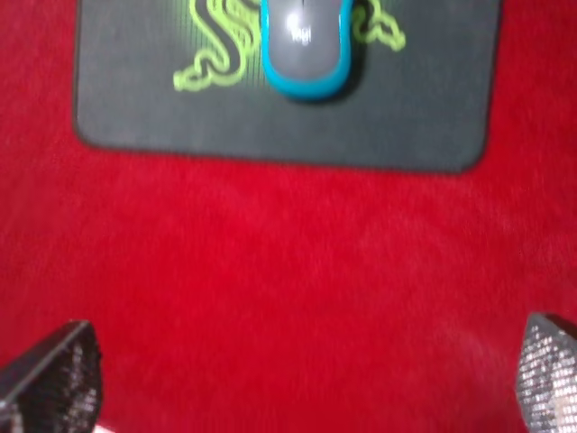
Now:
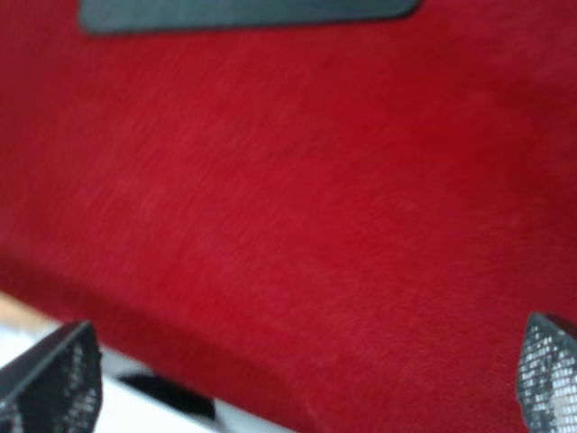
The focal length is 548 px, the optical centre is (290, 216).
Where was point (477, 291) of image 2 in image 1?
out of view
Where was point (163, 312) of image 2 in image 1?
out of view
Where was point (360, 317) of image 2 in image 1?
out of view
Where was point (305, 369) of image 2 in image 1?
out of view
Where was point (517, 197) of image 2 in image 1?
hidden
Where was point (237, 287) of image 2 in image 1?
out of view
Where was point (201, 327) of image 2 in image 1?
out of view
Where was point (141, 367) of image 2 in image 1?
out of view
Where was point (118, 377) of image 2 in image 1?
out of view
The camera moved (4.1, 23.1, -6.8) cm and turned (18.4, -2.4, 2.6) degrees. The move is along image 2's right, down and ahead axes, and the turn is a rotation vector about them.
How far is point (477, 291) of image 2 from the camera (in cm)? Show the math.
Same point in image 1: out of view, so can't triangulate
Depth by eye ≈ 36.1 cm
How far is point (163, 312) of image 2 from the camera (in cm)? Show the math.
Same point in image 1: out of view, so can't triangulate
Depth by eye ≈ 39.3 cm
